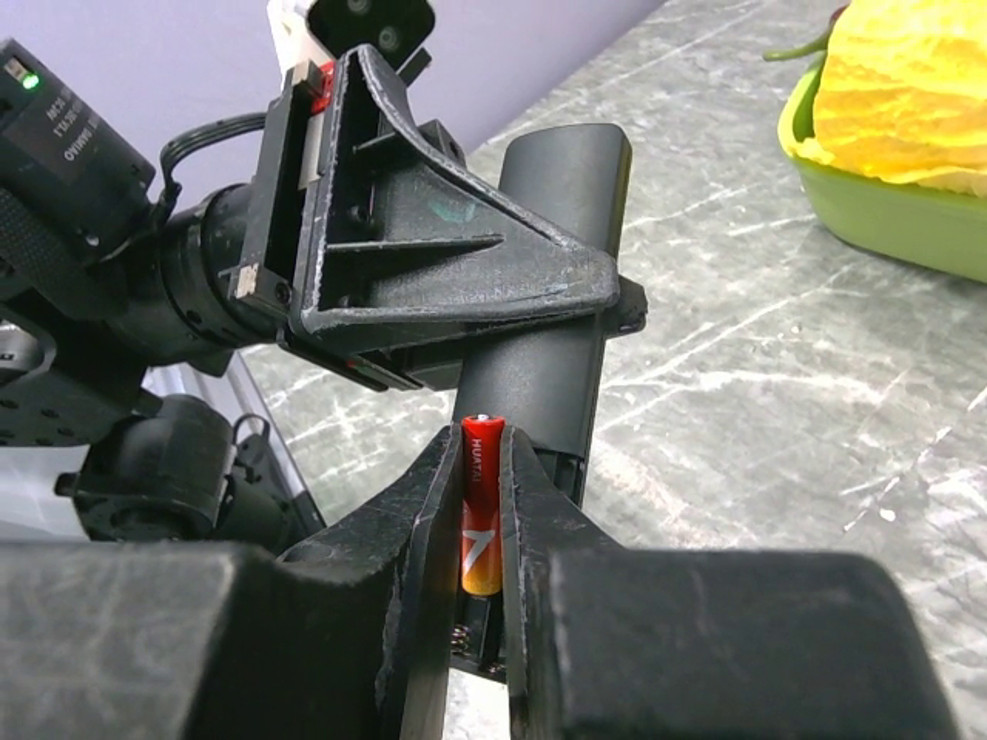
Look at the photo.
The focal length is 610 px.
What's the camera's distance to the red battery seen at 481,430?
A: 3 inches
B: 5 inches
B
